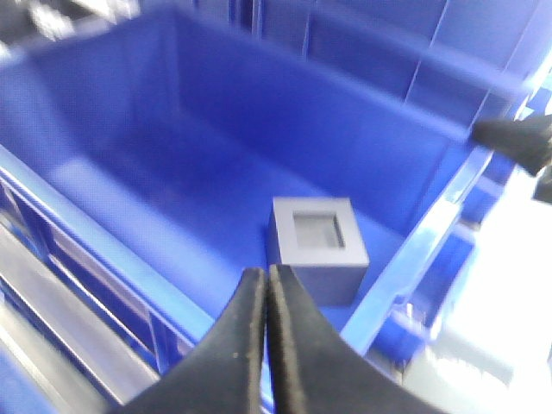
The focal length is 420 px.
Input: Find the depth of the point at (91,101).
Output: About 565 millimeters.
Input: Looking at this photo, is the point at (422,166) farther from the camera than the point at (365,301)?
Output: Yep.
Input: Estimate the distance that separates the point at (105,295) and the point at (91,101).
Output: About 285 millimeters.
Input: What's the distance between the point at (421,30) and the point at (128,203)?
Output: About 454 millimeters.
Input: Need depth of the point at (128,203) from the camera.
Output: About 550 millimeters.
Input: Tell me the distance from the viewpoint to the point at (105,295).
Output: About 394 millimeters.
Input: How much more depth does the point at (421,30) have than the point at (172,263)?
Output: About 91 millimeters.
